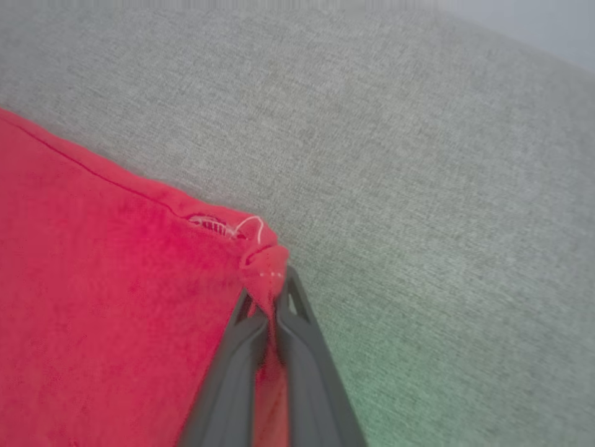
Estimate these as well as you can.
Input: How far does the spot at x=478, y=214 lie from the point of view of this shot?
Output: 146 mm
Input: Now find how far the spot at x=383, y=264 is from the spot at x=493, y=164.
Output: 76 mm
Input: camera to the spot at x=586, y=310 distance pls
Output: 139 mm
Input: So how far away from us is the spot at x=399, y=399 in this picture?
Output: 120 mm
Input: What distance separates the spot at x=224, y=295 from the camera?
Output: 110 mm
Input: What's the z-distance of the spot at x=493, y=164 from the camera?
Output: 156 mm
